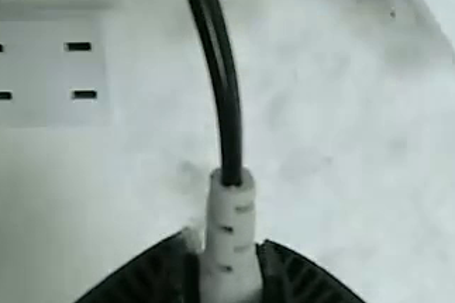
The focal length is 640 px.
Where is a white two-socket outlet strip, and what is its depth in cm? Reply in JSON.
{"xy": [16, 66], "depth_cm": 16.2}
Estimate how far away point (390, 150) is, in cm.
18.7
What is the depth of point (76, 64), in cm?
16.0
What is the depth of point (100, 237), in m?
0.197
